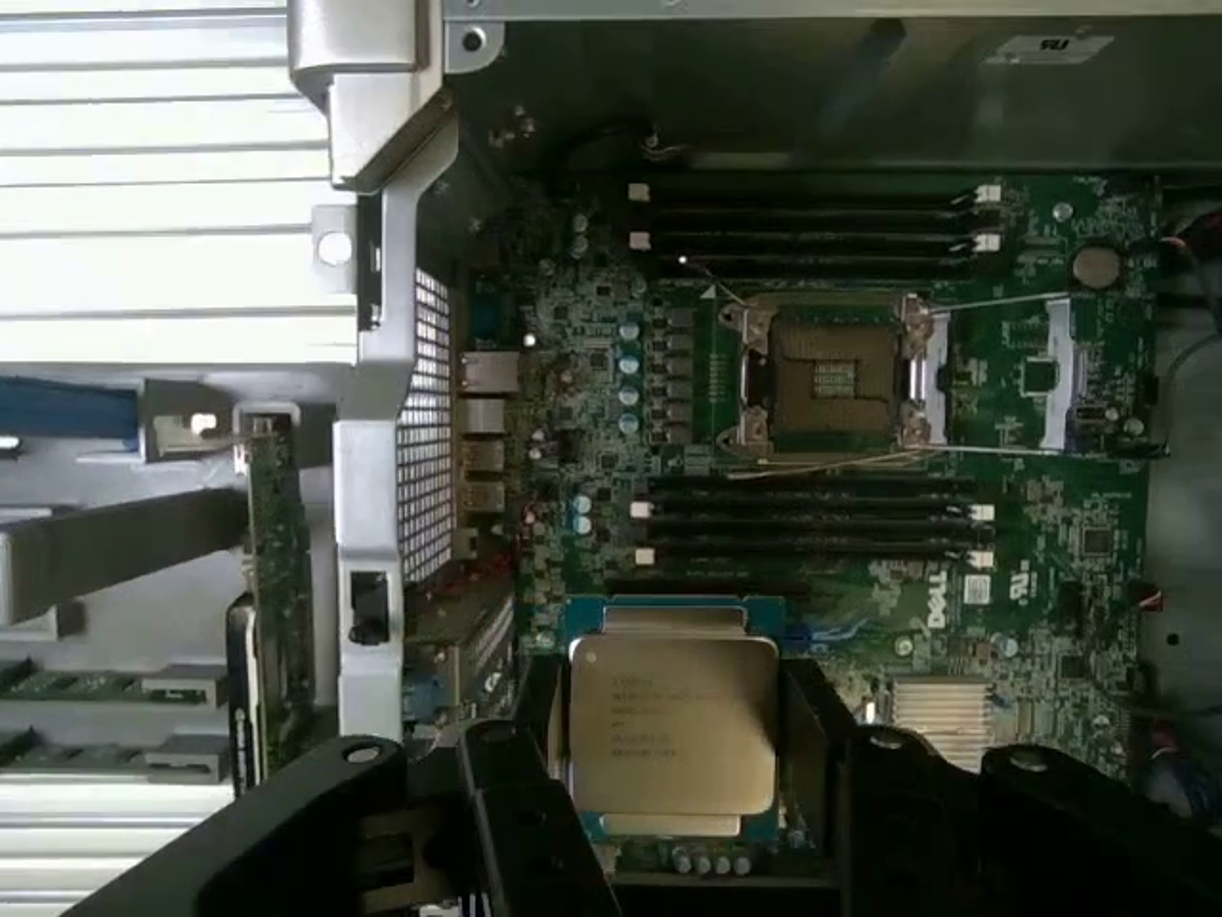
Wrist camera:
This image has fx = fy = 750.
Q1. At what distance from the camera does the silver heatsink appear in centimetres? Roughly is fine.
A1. It's 34 centimetres away.

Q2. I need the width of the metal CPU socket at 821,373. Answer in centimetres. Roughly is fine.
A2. About 7 centimetres, judging by the image.

